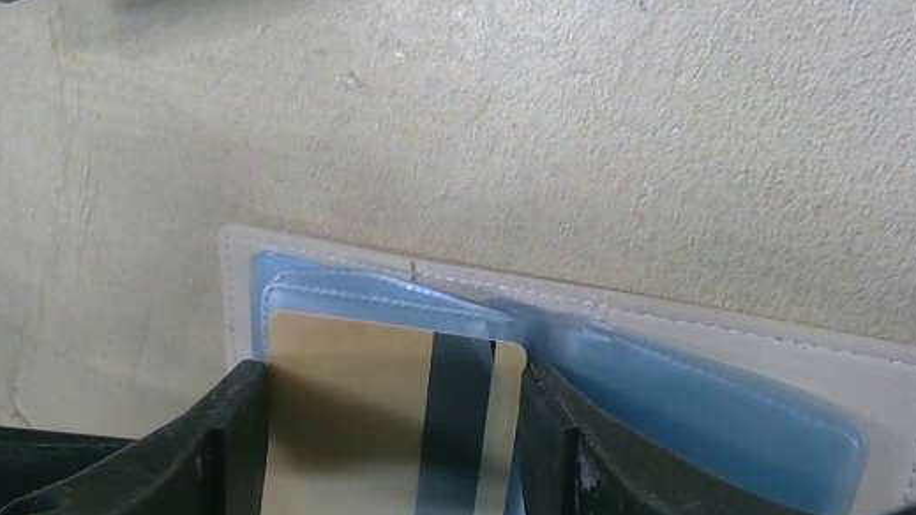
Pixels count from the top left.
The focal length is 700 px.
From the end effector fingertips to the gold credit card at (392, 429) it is 0.4in.
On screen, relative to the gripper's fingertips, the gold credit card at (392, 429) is lower.
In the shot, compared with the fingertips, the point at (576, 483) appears lower.
